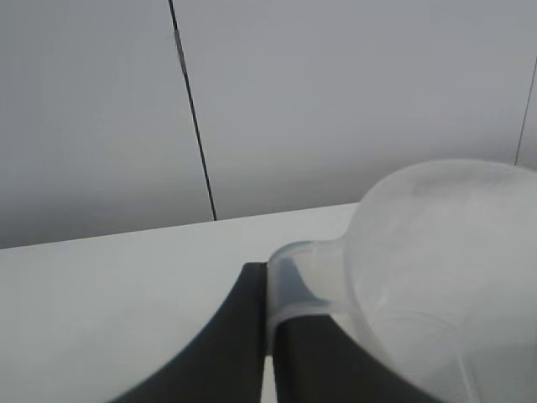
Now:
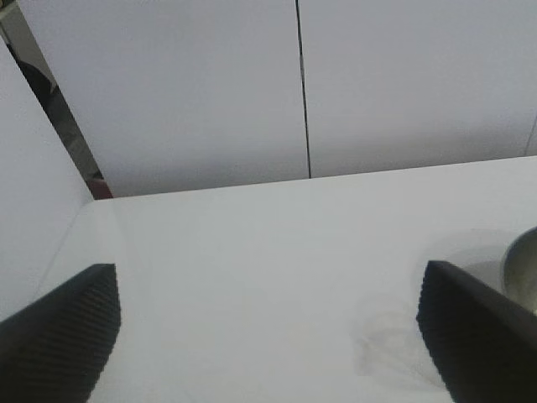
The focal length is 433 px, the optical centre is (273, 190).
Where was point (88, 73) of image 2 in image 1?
out of view
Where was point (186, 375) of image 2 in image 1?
out of view
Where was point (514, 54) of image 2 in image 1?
[501, 24]
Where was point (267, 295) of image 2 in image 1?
out of view
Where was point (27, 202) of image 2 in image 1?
out of view
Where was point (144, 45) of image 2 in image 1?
out of view
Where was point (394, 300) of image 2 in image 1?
out of view
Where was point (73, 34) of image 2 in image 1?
out of view
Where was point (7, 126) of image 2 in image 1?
out of view
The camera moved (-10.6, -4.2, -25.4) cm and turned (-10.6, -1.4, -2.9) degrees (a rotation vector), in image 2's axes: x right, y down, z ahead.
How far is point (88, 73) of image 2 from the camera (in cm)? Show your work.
Same point in image 1: out of view, so can't triangulate
Depth by eye ≈ 68.2 cm
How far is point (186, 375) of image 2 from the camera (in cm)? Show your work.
Same point in image 1: out of view, so can't triangulate
Depth by eye ≈ 49.9 cm
